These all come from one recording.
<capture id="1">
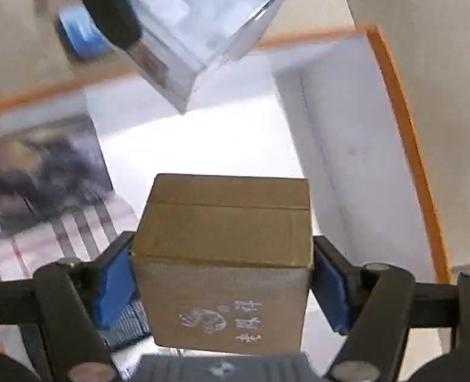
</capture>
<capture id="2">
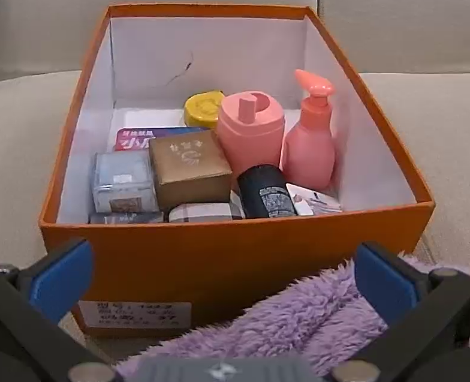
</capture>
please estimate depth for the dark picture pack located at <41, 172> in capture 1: 25.5 cm
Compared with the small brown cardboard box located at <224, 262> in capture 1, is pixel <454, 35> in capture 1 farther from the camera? yes
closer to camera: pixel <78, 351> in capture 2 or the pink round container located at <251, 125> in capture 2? pixel <78, 351> in capture 2
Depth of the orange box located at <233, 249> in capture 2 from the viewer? 19.7 cm
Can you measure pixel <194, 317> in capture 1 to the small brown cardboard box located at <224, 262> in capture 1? 2.7 cm
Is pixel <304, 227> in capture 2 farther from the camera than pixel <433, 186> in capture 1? no
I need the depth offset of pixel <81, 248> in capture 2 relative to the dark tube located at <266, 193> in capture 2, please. -18.1 cm
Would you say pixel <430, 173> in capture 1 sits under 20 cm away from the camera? no
